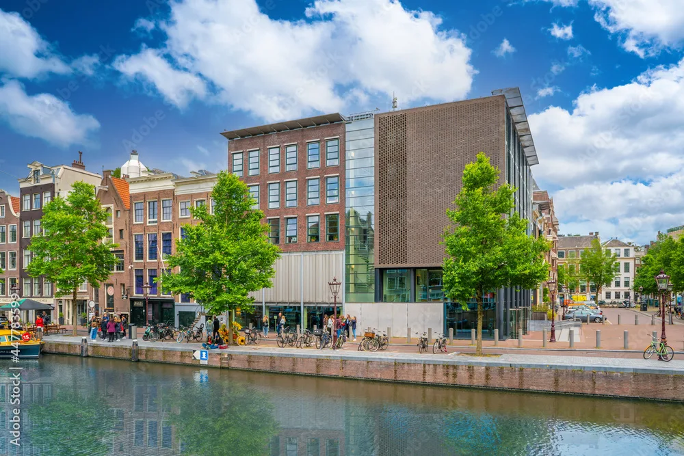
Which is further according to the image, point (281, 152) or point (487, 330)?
point (281, 152)

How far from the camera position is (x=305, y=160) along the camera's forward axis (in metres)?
40.6

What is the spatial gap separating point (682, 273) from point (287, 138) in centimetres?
4271

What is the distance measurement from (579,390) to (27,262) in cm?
5572

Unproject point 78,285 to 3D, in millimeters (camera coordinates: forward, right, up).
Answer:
(41188, -21339, -4650)

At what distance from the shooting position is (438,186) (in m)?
35.8

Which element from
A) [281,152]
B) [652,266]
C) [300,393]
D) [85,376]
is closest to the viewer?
[300,393]

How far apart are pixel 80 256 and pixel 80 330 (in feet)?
27.6

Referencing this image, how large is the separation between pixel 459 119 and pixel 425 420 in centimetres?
2266

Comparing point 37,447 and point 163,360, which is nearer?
point 37,447

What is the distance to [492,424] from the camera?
18.2 meters

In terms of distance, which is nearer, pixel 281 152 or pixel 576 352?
pixel 576 352

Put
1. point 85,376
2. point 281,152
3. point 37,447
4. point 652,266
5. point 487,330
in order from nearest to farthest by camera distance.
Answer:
point 37,447
point 85,376
point 487,330
point 281,152
point 652,266

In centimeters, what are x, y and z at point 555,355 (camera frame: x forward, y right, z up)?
(2534, 1064, -637)

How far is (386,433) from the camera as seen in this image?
57.5 ft

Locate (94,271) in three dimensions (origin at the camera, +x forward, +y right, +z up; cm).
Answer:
(4122, -2003, -355)

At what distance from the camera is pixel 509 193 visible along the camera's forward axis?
87.6 feet

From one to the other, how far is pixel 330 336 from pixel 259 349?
4.30 meters

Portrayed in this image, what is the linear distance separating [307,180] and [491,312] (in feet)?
55.8

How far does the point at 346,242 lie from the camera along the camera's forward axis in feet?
127

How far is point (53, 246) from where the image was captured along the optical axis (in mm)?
40219

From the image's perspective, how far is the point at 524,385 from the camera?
22.3 m

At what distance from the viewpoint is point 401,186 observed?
3716cm
